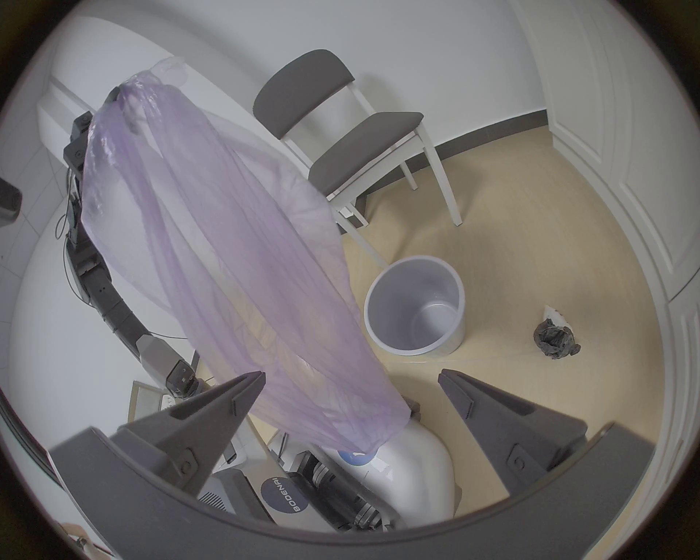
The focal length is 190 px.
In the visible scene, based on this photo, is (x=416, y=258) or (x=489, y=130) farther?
(x=489, y=130)

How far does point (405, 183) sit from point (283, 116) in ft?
2.324

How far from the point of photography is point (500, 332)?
1.371 ft

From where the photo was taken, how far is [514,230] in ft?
1.619

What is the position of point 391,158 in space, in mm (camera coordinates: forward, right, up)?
(447, 111, 329)

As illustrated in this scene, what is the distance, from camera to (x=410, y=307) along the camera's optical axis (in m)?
0.579

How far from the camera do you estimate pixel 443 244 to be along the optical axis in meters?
0.660

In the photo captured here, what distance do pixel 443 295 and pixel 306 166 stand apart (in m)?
0.771

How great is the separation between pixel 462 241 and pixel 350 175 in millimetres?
456

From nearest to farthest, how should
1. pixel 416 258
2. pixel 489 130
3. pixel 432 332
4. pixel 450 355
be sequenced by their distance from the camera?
pixel 416 258 < pixel 450 355 < pixel 432 332 < pixel 489 130

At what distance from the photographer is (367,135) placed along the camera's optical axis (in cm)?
48.2

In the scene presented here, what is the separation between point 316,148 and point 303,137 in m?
0.099

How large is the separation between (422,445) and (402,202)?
969mm

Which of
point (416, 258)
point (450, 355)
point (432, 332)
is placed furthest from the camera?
point (432, 332)

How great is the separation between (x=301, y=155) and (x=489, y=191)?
31.11 inches

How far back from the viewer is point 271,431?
0.748m

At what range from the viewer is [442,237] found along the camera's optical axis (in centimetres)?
67.7

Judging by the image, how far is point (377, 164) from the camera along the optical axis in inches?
17.88

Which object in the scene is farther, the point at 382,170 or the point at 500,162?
the point at 500,162

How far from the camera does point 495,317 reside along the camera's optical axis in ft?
1.458

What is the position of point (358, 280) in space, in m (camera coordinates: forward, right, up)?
(0.862, 0.042, 0.004)

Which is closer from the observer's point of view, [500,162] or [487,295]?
[487,295]

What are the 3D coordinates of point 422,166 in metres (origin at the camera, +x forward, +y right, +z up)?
(0.923, 0.408, 0.648)
